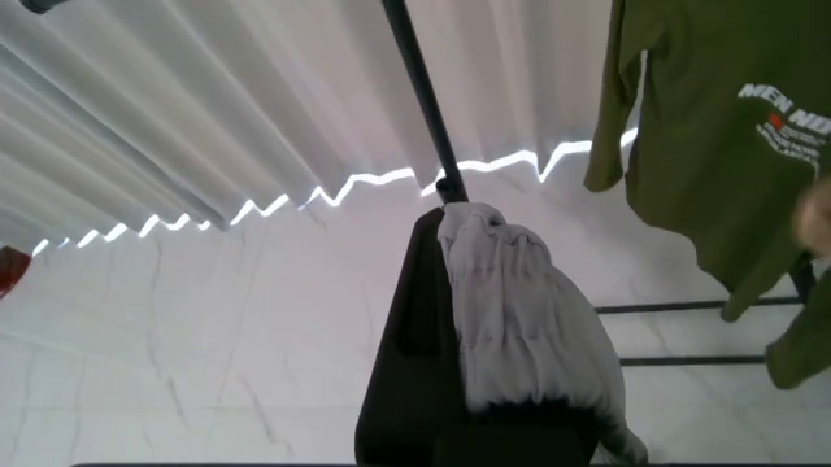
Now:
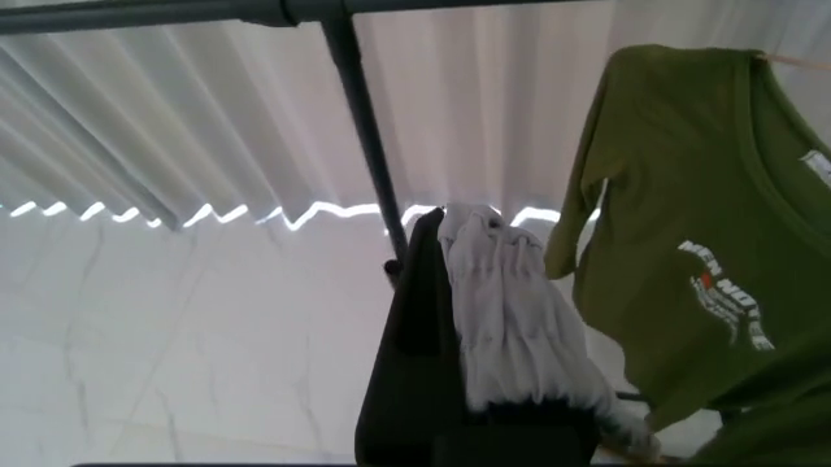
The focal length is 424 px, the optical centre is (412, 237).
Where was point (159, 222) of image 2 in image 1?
[208, 224]
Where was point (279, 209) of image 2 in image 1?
[318, 188]
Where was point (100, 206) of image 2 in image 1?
[155, 219]
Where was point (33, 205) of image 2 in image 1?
[95, 233]
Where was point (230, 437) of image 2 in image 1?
[312, 407]
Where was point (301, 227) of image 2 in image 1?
[342, 202]
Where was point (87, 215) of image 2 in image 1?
[145, 231]
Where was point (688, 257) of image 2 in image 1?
[751, 103]
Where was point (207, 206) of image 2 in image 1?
[249, 202]
